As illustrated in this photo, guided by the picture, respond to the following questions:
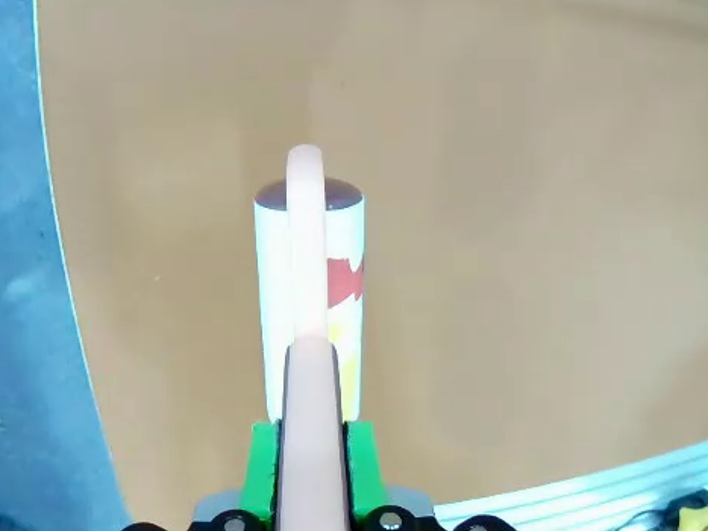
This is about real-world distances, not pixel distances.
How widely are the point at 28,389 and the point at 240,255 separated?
111.5 centimetres

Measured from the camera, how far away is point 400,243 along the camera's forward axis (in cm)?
36.8

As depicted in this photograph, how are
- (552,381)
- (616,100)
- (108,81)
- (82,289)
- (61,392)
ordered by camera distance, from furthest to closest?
(61,392) → (552,381) → (616,100) → (82,289) → (108,81)

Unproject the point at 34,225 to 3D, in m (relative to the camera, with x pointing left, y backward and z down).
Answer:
(0.688, -1.049, -0.098)

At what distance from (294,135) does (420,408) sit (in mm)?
223

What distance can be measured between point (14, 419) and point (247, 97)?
1.252 metres

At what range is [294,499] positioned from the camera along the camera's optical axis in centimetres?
10.6

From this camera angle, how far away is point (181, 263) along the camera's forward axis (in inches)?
13.51

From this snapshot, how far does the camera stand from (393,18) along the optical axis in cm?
32.5

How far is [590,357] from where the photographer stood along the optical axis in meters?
0.428

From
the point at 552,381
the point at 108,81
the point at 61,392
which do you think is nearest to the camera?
the point at 108,81

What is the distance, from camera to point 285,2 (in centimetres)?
30.9

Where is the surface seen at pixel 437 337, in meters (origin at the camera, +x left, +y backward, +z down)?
(-0.061, -0.394, 0.052)

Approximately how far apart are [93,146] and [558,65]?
314 mm

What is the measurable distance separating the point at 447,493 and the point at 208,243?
0.957ft

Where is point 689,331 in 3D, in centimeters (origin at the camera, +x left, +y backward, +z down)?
(-31.4, -44.5, 5.5)

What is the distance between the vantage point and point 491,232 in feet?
1.243

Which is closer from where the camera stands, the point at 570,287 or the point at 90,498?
the point at 570,287

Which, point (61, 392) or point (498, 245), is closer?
point (498, 245)

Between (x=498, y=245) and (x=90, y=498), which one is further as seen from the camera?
(x=90, y=498)

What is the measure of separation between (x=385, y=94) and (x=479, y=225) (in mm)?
110

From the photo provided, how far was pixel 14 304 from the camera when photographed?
3.565 feet

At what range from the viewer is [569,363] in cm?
42.6
